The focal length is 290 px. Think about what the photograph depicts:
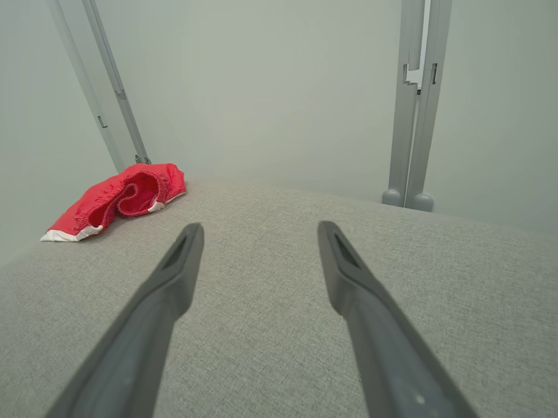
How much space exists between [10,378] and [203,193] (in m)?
0.34

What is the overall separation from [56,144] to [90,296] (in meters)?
0.69

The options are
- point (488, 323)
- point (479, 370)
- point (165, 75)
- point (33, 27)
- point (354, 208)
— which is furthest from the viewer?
point (165, 75)

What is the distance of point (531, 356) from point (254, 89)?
0.74 m

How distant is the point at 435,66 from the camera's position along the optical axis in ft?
1.78

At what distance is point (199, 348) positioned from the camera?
0.23 meters

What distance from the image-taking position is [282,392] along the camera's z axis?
197 millimetres

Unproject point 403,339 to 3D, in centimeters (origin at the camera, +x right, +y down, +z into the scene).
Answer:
(2.8, 3.0, 6.8)

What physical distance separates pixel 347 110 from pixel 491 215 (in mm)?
363

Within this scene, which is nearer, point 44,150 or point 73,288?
point 73,288

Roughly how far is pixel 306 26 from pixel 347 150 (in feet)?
0.94

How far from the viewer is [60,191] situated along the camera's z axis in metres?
0.78

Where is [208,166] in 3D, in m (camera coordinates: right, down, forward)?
(-0.251, -0.152, 1.012)

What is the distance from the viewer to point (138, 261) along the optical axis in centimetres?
33.9

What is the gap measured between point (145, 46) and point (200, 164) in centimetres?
42.4

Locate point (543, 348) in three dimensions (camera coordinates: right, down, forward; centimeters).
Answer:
(18.2, 9.6, 20.8)

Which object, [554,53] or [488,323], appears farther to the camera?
[554,53]

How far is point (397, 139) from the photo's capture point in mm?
640

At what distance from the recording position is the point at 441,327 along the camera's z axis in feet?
0.75

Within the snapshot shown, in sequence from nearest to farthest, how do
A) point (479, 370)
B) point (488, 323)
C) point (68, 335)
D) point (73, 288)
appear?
point (479, 370)
point (488, 323)
point (68, 335)
point (73, 288)

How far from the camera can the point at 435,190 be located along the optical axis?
64.8 centimetres

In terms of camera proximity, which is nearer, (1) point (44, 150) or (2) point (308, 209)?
(2) point (308, 209)

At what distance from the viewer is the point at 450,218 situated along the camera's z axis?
37.5cm
